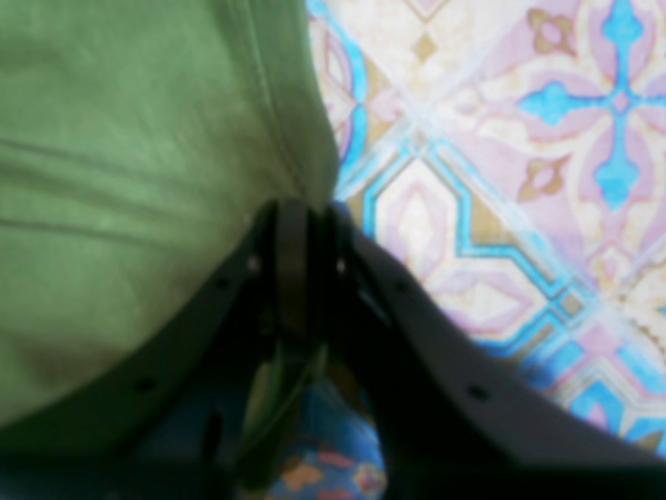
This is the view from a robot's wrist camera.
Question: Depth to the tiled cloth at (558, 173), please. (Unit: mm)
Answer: Maybe 130 mm.

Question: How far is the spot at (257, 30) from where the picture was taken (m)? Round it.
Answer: It's about 0.12 m away.

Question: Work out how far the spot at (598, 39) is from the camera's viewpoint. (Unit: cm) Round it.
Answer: The camera is 13 cm from the spot at (598, 39).

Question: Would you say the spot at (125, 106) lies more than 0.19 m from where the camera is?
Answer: No.

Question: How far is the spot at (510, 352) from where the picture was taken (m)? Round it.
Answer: Roughly 0.13 m from the viewpoint.

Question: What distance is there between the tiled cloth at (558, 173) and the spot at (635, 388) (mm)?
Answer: roughly 76 mm

